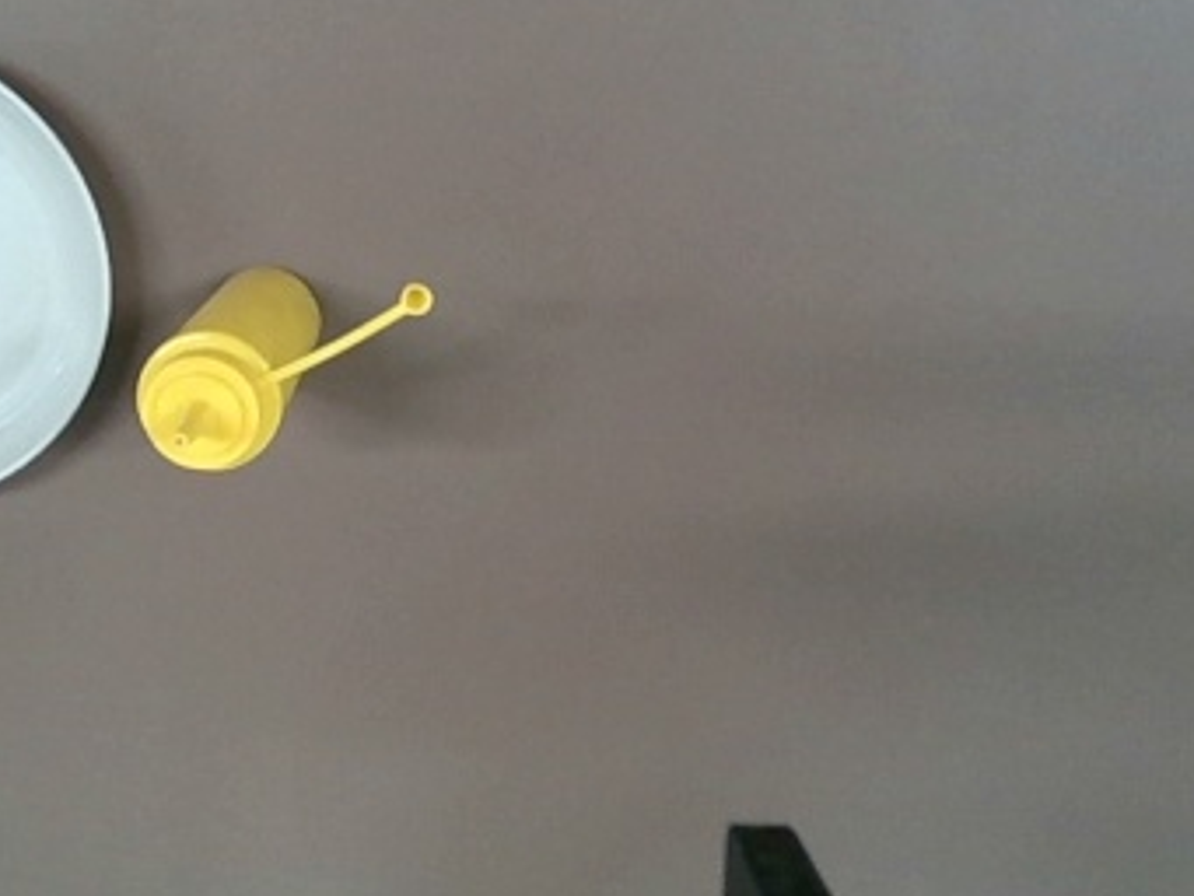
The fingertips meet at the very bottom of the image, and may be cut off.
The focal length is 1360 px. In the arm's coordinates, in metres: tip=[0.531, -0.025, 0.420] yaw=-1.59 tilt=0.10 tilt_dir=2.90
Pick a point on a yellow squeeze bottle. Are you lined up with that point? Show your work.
Yellow squeeze bottle: at (222, 376)
Going straight down, the gripper lands at: (412, 314)
Offset right in the picture ≈ -0.058 m
Offset up in the picture ≈ -0.001 m
Picture right, in the arm's axes = (cos(yaw), sin(yaw)) = (cos(-1.59), sin(-1.59)) = (-0.019, -1.000)
Picture up, in the arm's axes = (-sin(yaw), cos(yaw)) = (1.000, -0.019)
Move = offset right · picture right + offset up · picture up = -0.058 · (-0.019, -1.000) + (-0.001) · (1.000, -0.019) = (0.000, 0.058) m
Target = tip + move = (0.531, -0.025) + (0.000, 0.058) = (0.531, 0.033) m
Distance to move = √(0.000² + 0.058²) = 0.058 m
Lined up (within 0.02 m)? 0.058 ≥ 0.02, so no
